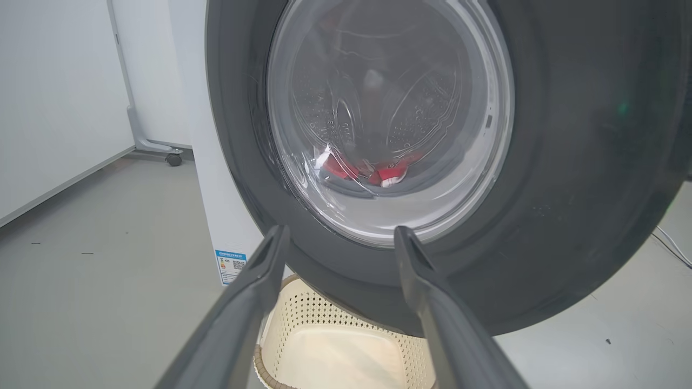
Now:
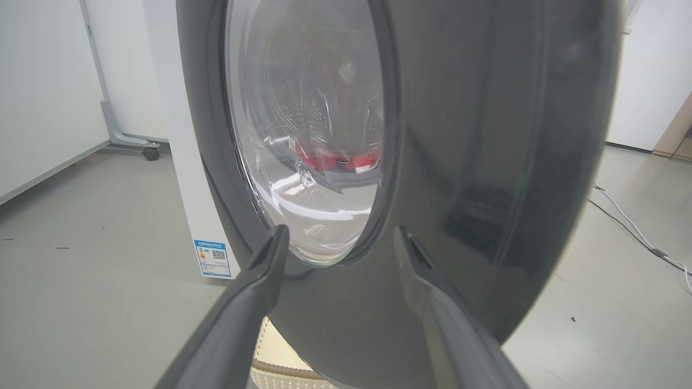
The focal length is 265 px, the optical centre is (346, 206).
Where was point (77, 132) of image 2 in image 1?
[104, 138]
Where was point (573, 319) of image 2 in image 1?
[608, 340]
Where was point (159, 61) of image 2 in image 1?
[186, 72]
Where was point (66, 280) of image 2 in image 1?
[90, 287]
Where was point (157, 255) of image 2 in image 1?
[178, 264]
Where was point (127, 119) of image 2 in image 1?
[151, 126]
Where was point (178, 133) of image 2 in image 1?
[202, 140]
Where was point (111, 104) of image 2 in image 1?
[136, 111]
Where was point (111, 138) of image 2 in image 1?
[136, 144]
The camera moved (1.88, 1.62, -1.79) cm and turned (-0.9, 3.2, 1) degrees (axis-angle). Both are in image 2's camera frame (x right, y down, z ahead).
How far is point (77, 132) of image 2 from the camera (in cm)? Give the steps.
In image 1: (104, 138)
Lens distortion: too large to triangulate
Depth by eye ~ 90.9 cm
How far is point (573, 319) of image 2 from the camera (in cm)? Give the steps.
In image 1: (608, 340)
Lens distortion: too large to triangulate
Depth by eye ~ 71.6 cm
